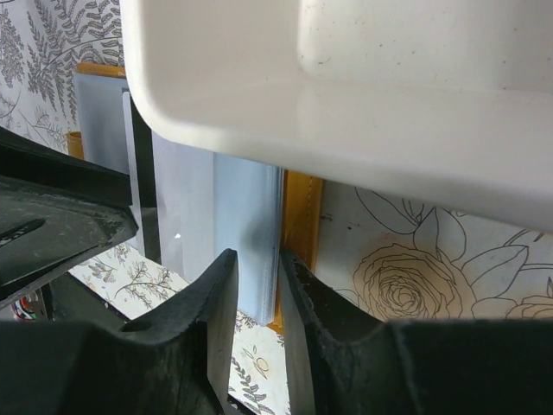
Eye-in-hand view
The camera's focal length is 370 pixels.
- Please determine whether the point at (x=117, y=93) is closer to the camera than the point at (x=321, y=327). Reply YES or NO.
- NO
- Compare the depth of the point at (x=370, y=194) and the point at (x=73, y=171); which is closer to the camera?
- Looks like the point at (x=370, y=194).
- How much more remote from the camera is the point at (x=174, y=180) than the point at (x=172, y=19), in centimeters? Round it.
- Around 9 centimeters deeper.
